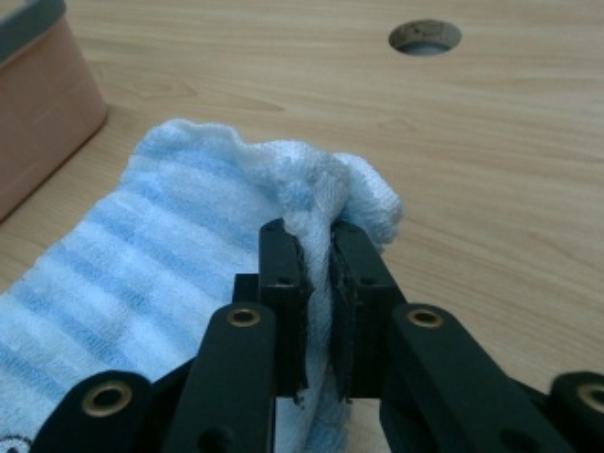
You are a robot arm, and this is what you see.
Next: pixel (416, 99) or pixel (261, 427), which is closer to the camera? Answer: Pixel (261, 427) is the nearer one.
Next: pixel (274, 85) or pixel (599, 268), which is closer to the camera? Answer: Pixel (599, 268) is the nearer one.
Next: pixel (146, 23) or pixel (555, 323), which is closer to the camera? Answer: Pixel (555, 323) is the nearer one.
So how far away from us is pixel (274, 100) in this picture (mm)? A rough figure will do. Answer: Around 275 mm.
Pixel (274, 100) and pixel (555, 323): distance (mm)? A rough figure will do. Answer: 201 mm or so.
